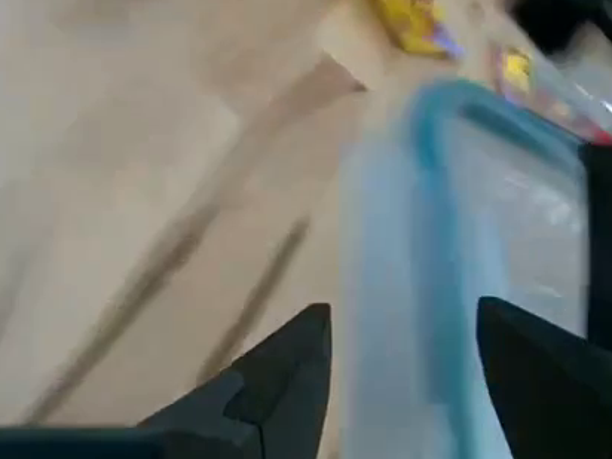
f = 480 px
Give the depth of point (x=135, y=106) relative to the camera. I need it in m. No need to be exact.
0.18 metres

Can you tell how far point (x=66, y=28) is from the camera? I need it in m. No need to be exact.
0.18 metres

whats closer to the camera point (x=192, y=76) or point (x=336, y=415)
point (x=336, y=415)

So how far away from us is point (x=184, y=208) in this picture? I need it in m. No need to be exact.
0.17 metres

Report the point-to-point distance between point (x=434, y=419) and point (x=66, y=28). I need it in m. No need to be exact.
0.20 metres

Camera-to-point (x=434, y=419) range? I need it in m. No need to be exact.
0.19 metres

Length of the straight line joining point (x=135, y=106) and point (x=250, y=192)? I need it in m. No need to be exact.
0.05 metres

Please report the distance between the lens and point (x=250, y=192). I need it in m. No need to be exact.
0.19 metres

